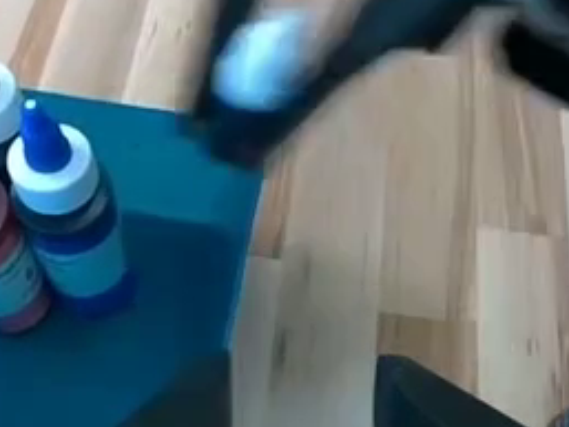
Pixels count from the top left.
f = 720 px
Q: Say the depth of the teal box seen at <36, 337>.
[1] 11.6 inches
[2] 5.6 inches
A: 1
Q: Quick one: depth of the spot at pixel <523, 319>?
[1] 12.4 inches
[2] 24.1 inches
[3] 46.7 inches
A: 1
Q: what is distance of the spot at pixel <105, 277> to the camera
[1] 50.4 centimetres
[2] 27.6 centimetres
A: 2
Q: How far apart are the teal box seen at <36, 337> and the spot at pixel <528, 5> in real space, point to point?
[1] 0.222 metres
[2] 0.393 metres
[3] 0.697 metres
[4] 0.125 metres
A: 1
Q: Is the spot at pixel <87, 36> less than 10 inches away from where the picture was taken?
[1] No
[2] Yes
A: 1
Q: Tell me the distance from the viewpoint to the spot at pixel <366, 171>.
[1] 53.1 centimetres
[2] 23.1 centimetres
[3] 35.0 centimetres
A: 3
